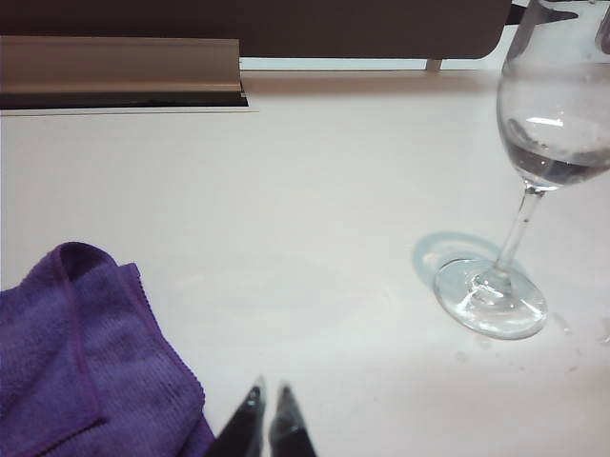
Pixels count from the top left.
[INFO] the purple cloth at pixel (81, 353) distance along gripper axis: 102 mm.
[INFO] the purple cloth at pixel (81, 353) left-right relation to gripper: Left.
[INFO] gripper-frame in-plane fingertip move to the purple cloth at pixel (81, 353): 113 mm left, 88 mm down.
